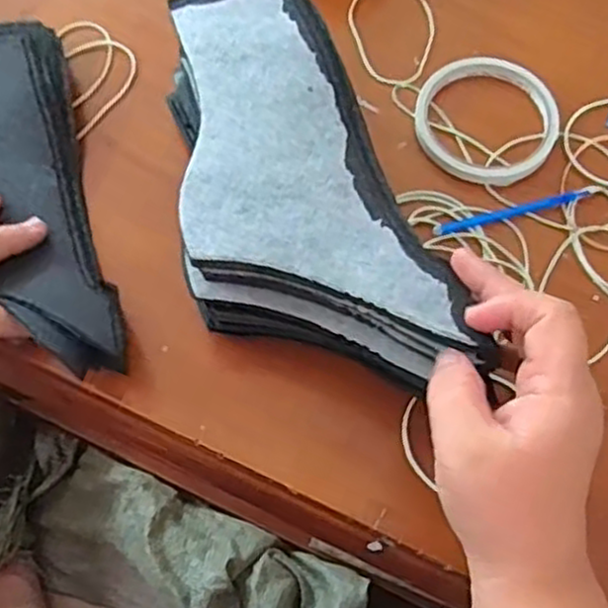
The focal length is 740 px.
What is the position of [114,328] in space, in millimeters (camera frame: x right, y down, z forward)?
(-96, 13, 391)

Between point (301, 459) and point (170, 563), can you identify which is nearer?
point (301, 459)

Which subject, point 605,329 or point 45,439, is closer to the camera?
point 605,329

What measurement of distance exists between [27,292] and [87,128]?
0.417 ft

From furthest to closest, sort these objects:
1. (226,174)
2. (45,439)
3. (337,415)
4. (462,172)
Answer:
(45,439), (462,172), (337,415), (226,174)

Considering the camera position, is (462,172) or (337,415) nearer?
(337,415)

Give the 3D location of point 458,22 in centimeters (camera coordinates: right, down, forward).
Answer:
(10.4, -18.9, 50.5)

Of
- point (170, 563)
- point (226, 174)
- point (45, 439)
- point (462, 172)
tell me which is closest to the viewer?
point (226, 174)

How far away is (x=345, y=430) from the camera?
0.40 meters

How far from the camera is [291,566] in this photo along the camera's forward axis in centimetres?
67.1

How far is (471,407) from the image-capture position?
0.29 metres

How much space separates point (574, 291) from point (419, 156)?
12.7 centimetres

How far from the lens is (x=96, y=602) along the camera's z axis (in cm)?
75.1

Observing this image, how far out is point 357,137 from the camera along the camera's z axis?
0.38 meters

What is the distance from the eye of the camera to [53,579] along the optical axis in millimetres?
770

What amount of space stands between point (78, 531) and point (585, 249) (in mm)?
563

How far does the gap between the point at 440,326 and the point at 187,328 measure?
161 millimetres

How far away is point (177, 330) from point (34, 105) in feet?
0.52

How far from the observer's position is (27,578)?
733 millimetres

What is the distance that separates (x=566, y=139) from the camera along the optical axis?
461 mm

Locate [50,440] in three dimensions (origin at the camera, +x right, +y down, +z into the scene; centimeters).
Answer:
(-25.9, 14.1, 78.9)

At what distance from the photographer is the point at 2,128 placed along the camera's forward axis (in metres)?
0.45

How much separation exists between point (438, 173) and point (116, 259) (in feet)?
0.65
